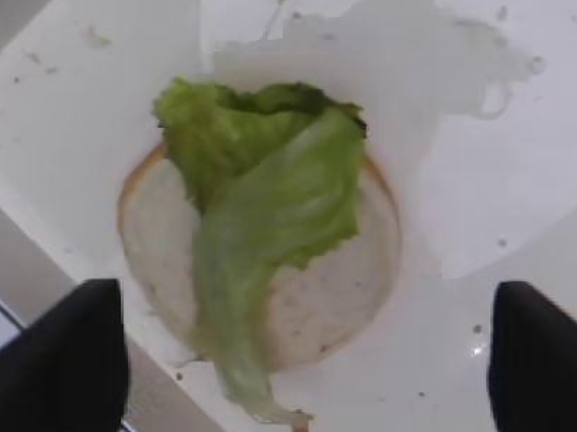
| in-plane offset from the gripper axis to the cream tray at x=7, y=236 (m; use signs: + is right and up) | -0.107, -0.048 |
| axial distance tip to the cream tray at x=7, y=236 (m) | 0.121 |
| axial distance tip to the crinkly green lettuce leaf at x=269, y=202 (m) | 0.074 |
